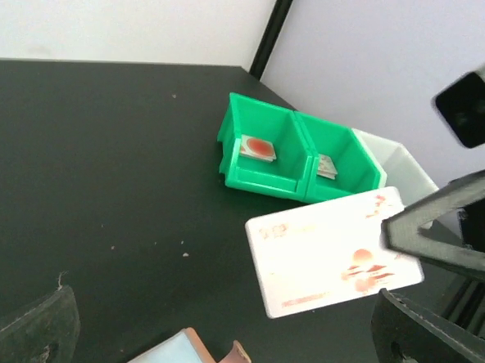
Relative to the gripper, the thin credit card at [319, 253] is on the right.
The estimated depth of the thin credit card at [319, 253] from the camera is 17.3 cm.
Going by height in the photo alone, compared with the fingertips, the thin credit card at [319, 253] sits higher.
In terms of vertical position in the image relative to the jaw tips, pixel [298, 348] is further down.
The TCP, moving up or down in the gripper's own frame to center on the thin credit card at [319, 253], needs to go 3.0 cm down.
